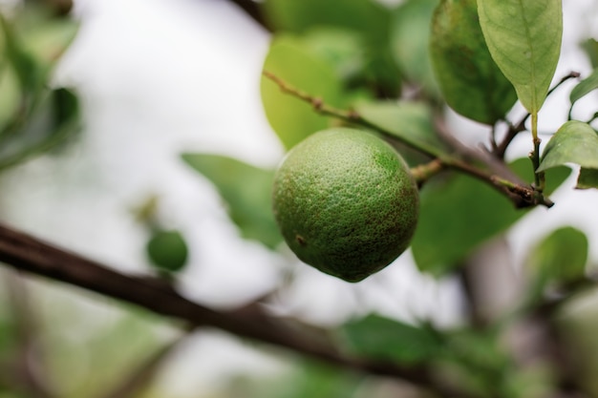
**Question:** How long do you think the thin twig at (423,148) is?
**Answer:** About 11.0cm

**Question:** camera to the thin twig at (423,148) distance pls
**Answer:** About 34.0cm

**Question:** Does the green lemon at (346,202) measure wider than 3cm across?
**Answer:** Yes

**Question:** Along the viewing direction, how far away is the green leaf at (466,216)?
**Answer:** About 44.0cm

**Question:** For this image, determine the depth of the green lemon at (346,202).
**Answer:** About 31.9cm

